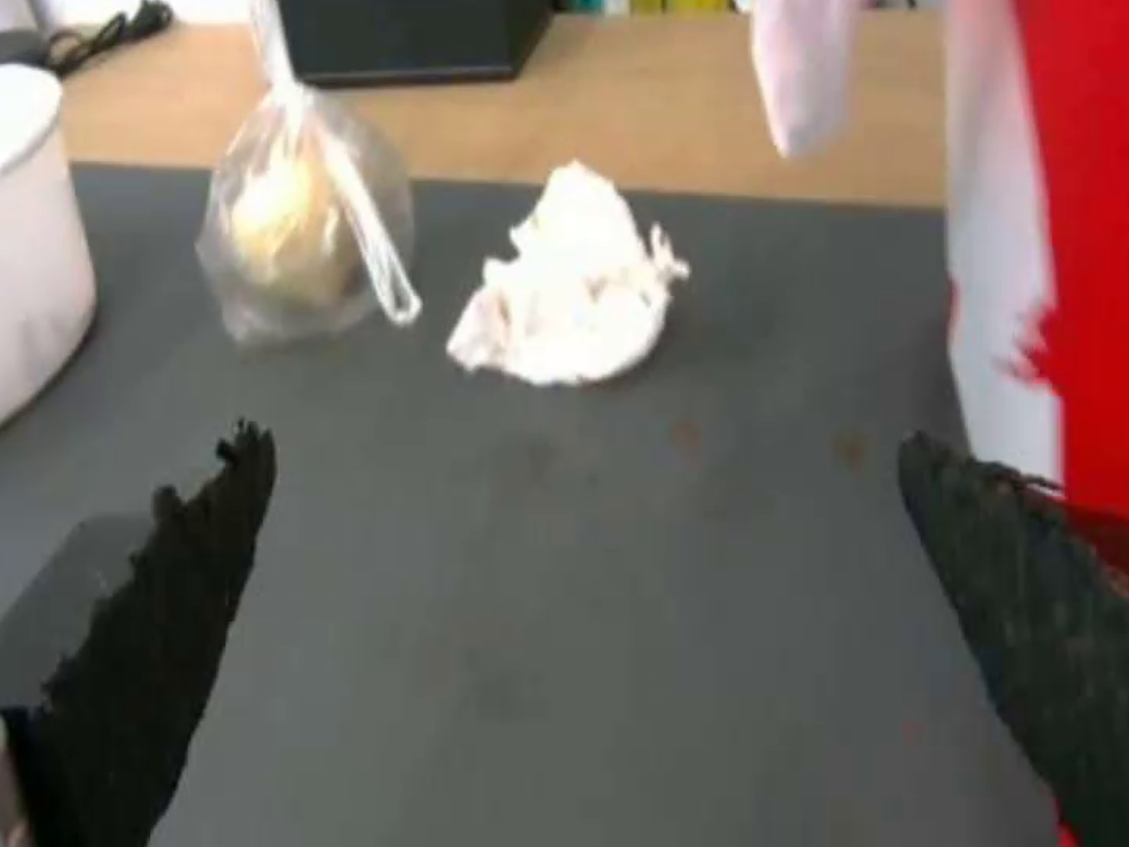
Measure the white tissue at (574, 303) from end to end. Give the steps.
Real size ≈ 7.9 cm
Opposite edges: (515, 258), (645, 357)
Size in pixels = √((645 - 515)² + (357 - 258)²) = 163 px
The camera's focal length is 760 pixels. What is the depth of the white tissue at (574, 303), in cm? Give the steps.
Depth = focal length × real size / size in pixels = 760 × 7.9 / 163 = 36.8 cm
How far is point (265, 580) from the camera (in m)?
0.312
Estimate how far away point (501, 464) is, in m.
0.336
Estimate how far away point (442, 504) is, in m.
0.326
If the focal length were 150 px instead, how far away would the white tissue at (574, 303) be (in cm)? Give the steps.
Depth = focal length × real size / size in pixels = 150 × 7.9 / 163 = 7.3 cm
